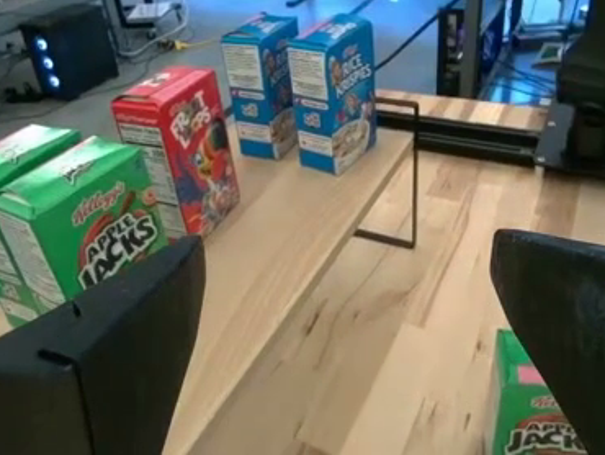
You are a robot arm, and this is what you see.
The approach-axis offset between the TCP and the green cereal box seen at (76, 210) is 15 cm.
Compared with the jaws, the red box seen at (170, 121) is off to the left.
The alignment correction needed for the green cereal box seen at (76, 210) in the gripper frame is 13 cm to the left and 6 cm down.
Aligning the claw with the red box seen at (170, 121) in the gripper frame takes 10 cm to the left and 4 cm down.
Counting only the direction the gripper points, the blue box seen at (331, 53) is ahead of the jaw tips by 33 cm.
